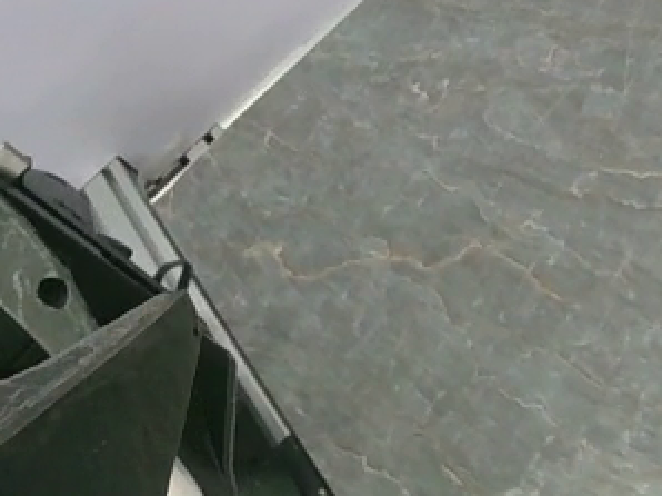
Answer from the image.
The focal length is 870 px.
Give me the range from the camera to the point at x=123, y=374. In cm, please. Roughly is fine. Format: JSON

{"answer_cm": 12}

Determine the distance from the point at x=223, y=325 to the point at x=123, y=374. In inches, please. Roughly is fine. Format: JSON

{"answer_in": 21}

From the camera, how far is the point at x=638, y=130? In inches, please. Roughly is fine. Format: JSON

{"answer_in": 22}

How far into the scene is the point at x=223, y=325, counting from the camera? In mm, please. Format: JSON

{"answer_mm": 660}

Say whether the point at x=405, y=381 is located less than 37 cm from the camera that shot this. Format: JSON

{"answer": false}

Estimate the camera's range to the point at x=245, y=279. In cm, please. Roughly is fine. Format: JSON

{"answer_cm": 67}

